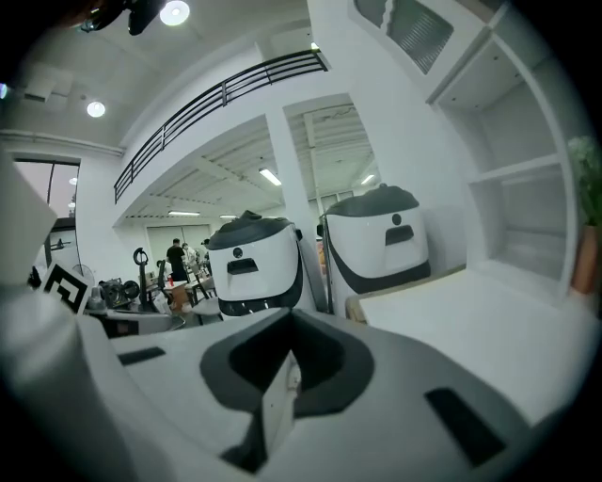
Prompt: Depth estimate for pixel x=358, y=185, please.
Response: 503.1 centimetres.

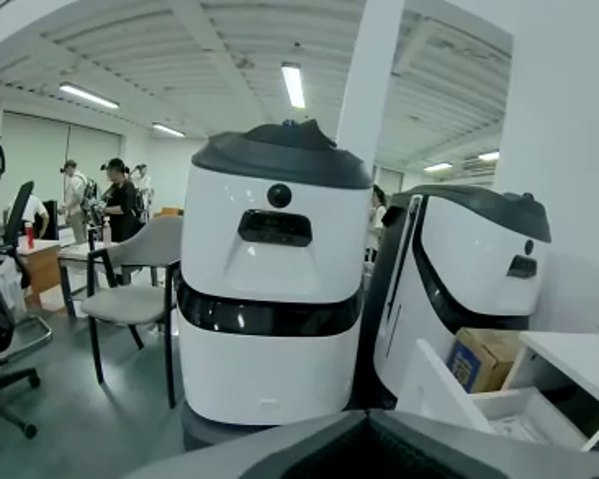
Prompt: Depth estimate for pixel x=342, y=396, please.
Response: 69.1 centimetres.

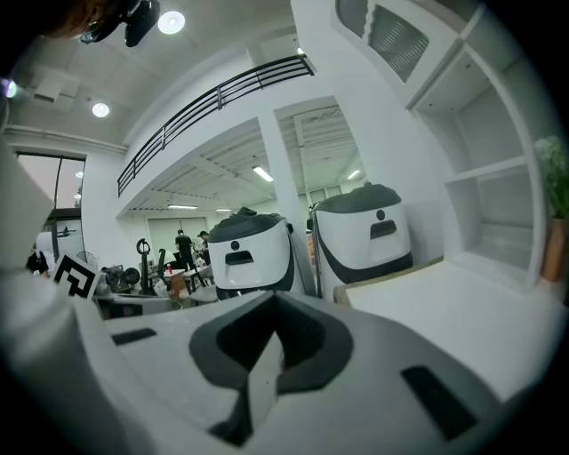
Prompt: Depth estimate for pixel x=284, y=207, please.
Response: 139.7 centimetres.

